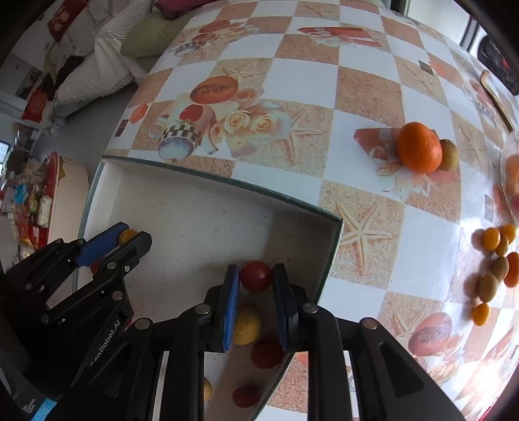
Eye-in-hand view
How much distance separates the camera from the orange at <418, 148>? No need to be exact.
=> Approx. 4 in
Depth reading at the red cherry tomato at <256, 275>? No need to be exact.
=> Approx. 5 in
